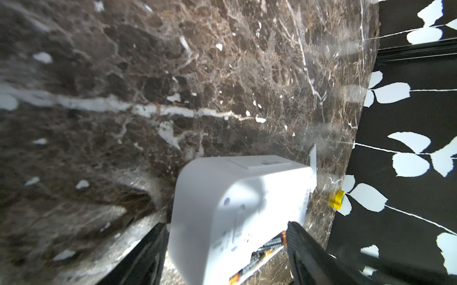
Input: up or down in the cam view to aim at the alarm at (235, 197)
Output: Up
Input: Looking at this photo, what's the depth of the alarm at (235, 197)? Answer in m. Round it.
Output: 0.09 m
